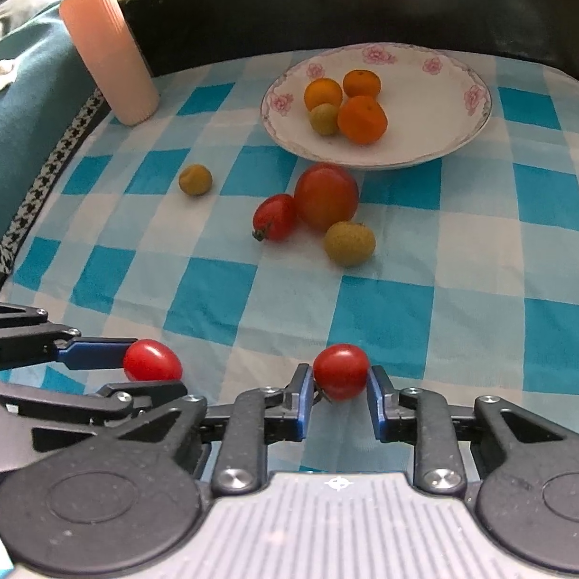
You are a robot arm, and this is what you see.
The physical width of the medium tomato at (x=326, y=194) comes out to 4.1 cm.
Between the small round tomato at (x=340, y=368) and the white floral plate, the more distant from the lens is the white floral plate.
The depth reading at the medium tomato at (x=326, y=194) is 20.7 cm.
